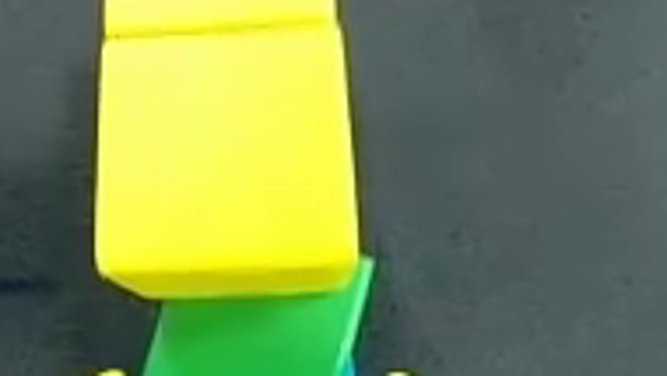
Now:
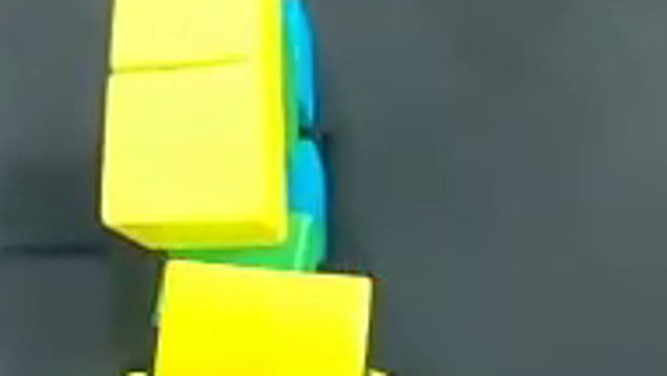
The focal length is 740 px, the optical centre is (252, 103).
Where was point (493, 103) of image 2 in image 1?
[528, 99]
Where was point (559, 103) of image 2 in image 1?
[602, 100]
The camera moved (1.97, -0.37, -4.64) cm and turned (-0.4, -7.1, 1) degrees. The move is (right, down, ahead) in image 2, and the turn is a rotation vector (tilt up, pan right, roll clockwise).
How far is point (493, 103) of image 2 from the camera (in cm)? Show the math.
Match in image 1: (528, 99)
Lens distortion: too large to triangulate
Depth: about 21.8 cm
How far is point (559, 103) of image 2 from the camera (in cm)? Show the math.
Match in image 1: (602, 100)
Lens distortion: too large to triangulate
Depth: about 21.4 cm
